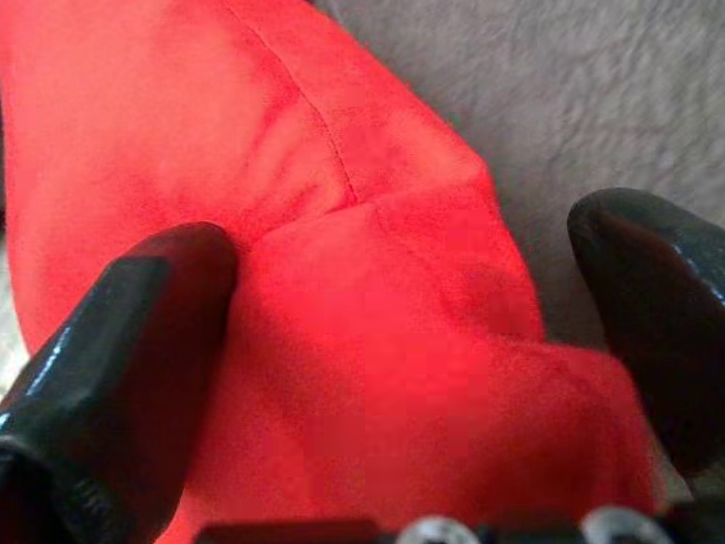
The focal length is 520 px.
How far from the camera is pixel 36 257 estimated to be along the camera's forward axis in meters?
0.124

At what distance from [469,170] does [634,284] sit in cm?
3.6

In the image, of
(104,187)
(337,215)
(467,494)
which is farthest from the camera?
(104,187)

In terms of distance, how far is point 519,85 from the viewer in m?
0.118

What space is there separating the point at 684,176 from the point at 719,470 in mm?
55

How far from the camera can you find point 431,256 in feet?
0.276

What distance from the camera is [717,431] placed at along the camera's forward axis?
0.207ft

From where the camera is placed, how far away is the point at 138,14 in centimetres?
13.4

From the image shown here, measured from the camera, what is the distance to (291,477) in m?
0.081

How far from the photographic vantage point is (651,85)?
0.102 meters

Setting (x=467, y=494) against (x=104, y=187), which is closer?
(x=467, y=494)

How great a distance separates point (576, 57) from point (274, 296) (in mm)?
83

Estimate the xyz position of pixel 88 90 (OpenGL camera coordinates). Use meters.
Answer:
(-0.071, 0.047, -0.134)

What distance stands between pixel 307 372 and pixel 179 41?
9.1 centimetres

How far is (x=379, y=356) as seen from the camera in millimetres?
76

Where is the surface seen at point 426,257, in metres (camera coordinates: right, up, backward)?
(0.010, 0.002, -0.084)

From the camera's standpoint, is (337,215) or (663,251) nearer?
(663,251)

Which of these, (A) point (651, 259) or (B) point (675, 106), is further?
(B) point (675, 106)

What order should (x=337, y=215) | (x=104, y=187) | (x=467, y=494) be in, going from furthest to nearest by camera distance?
(x=104, y=187)
(x=337, y=215)
(x=467, y=494)

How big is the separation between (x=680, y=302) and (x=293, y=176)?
0.226ft

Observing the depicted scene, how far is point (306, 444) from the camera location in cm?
7.9

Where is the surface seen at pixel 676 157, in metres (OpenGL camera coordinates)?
(0.059, 0.021, -0.097)

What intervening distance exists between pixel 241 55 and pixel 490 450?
9.9 cm
